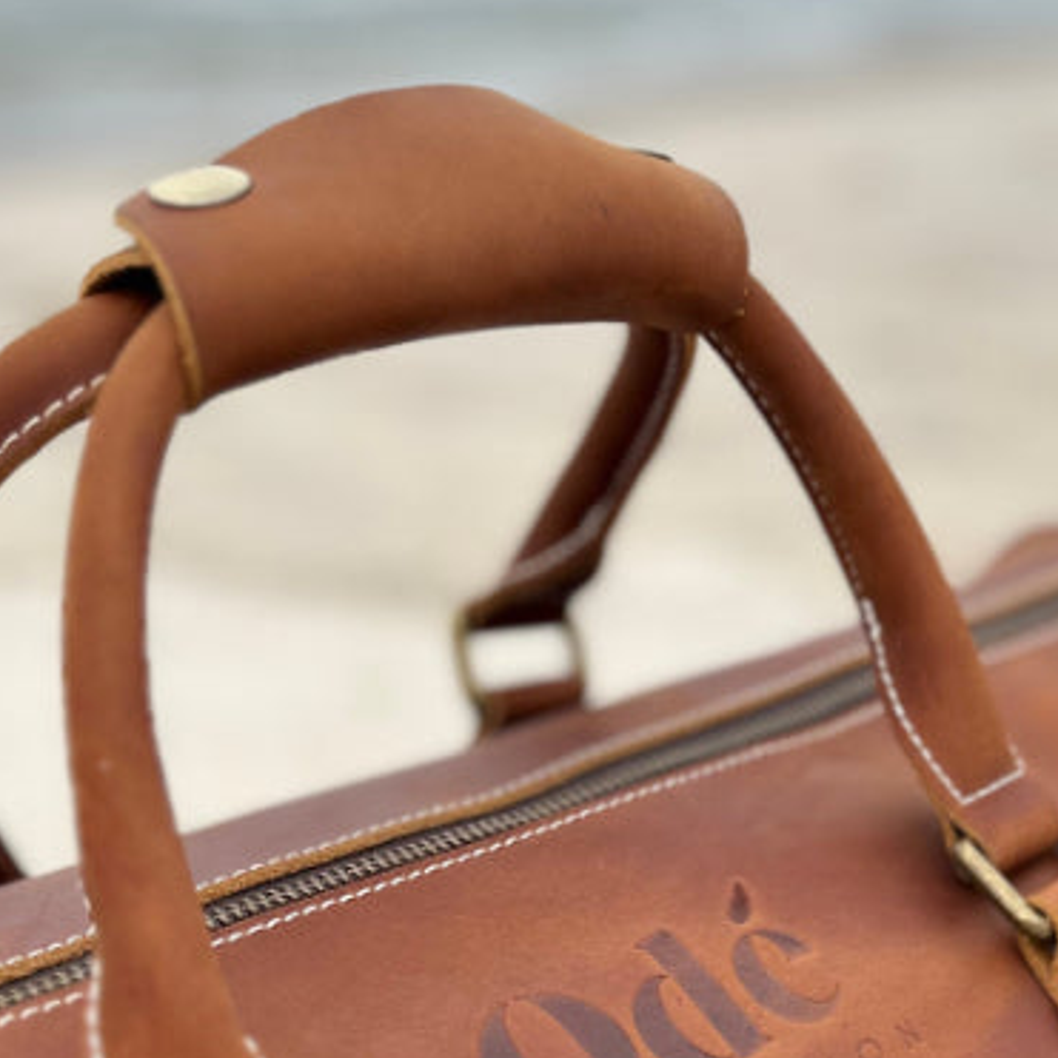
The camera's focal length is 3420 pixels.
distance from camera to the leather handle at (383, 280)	561 mm
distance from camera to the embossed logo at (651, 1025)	606 mm
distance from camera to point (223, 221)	551 mm
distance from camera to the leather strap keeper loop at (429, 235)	566 mm
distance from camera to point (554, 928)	610 mm
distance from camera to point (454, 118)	580 mm
